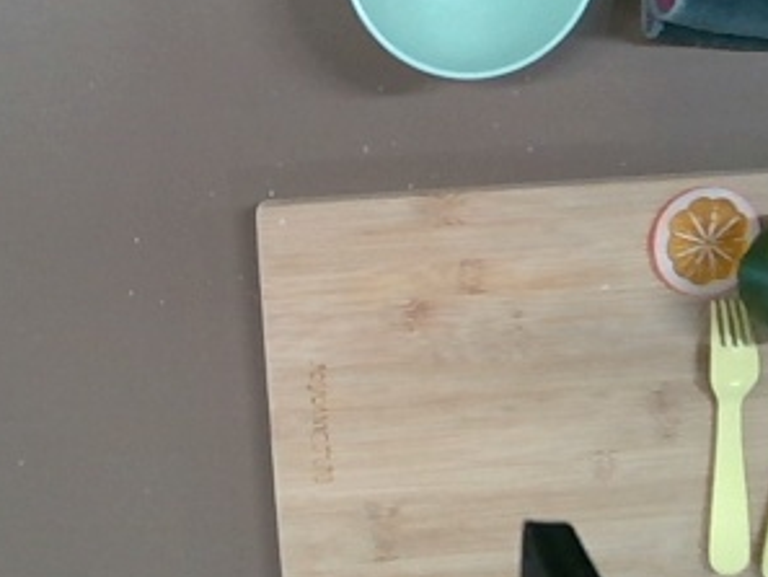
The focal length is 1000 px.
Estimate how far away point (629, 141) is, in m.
0.527
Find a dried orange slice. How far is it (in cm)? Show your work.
Pixel: (704, 228)
Endpoints: (679, 291), (721, 191)
Size in the image = sqrt((721 - 679)^2 + (291 - 191)^2) = 108 px
Real size ≈ 5.6 cm
Distance from the camera = focal length * real size / size in the image = 1000 * 5.6 / 108 = 51.9 cm
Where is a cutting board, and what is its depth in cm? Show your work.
Pixel: (487, 363)
Endpoints: (567, 184), (590, 551)
Size in the image = sqrt((590 - 567)^2 + (551 - 184)^2) = 368 px
Real size ≈ 20.7 cm
Distance from the camera = focal length * real size / size in the image = 1000 * 20.7 / 368 = 56.2 cm
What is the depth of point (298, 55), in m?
0.517
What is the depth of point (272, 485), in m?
0.557
